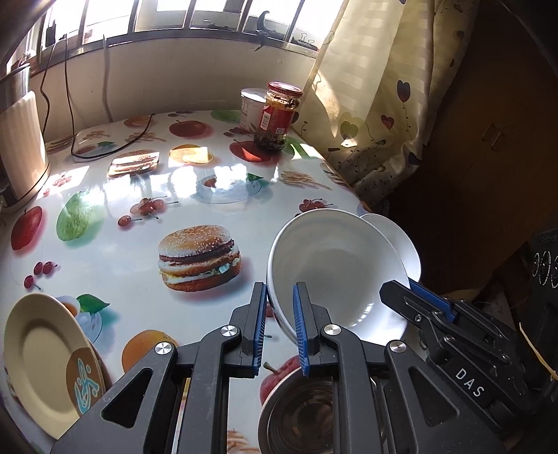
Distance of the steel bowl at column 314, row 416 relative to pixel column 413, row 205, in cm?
Approximately 96.8 cm

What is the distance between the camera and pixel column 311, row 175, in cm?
Approximately 39.1 cm

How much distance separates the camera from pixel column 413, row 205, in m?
Approximately 0.845 m

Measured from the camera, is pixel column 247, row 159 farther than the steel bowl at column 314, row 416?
Yes

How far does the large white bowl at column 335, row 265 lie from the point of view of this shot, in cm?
Approximately 16.1 cm

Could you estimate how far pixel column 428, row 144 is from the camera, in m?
Approximately 0.721 m

